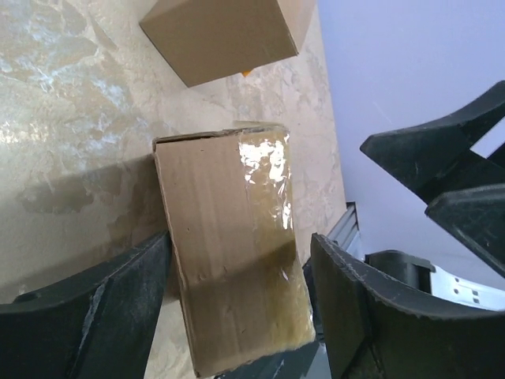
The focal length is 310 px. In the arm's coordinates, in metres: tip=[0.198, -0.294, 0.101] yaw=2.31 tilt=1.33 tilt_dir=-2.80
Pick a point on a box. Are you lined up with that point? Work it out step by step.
Box: pixel (225, 181)
Spot straight below the gripper: (240, 242)
Offset right in the image ≈ -0.020 m
Offset up in the image ≈ 0.025 m
Image right, in the arm's axes = (cos(yaw), sin(yaw)) = (cos(2.31), sin(2.31)) = (-0.674, 0.739)
Image up, in the arm's axes = (-sin(yaw), cos(yaw)) = (-0.739, -0.674)
Move = offset right · image right + offset up · image up = -0.020 · (-0.674, 0.739) + 0.025 · (-0.739, -0.674) = (-0.005, -0.032) m
Goal = tip + move = (0.198, -0.294) + (-0.005, -0.032) = (0.193, -0.326) m
Length of the move = √((-0.005)² + (-0.032)²) = 0.032 m
Lined up (within 0.02 m)? 0.032 ≥ 0.02, so no
